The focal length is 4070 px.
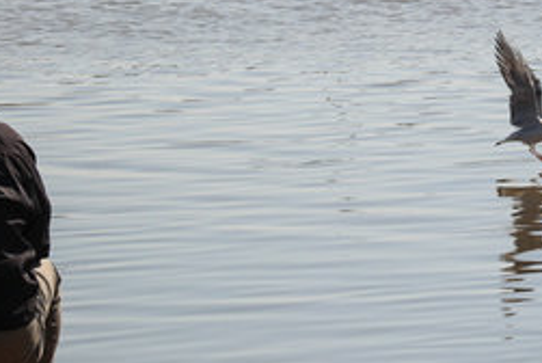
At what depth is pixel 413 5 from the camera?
32256mm

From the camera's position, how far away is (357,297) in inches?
625

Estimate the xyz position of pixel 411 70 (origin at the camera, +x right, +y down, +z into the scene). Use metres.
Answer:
(0.93, -0.74, 27.09)

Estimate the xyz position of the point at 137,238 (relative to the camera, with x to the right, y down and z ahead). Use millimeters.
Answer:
(-585, 250, 17823)

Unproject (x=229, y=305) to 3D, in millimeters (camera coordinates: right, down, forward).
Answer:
(-158, 477, 15667)

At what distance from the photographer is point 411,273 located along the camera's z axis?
54.7 ft

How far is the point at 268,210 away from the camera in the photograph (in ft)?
62.2

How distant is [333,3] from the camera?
3245 cm

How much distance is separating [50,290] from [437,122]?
12.7 m

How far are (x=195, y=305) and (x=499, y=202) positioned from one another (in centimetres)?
444

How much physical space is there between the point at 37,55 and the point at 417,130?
6.10 meters

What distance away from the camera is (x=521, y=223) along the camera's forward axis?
18854 millimetres

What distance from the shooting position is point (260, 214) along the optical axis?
1879 centimetres

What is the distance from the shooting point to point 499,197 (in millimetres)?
20055

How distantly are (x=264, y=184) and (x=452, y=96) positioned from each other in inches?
220

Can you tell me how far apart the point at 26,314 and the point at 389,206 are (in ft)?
27.4

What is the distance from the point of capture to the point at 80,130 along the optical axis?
22952mm
